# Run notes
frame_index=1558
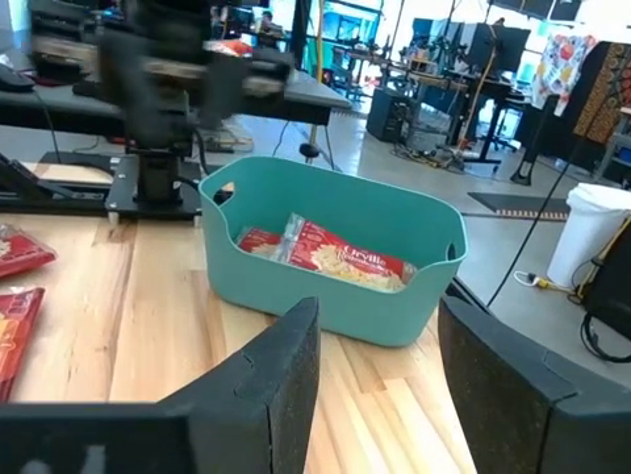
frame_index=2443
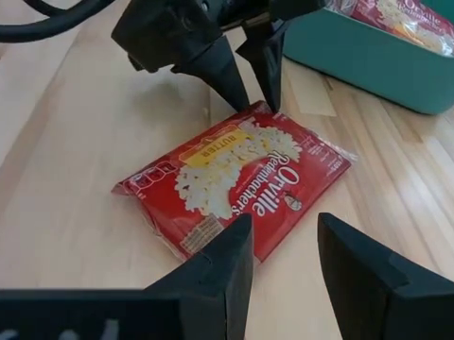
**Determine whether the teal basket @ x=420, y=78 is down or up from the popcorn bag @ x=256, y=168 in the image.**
up

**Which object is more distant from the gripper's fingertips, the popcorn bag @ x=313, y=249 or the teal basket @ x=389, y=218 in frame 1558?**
the teal basket

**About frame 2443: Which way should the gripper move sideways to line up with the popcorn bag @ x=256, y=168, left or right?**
left

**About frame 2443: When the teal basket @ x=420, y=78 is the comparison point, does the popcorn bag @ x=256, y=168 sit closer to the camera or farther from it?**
closer

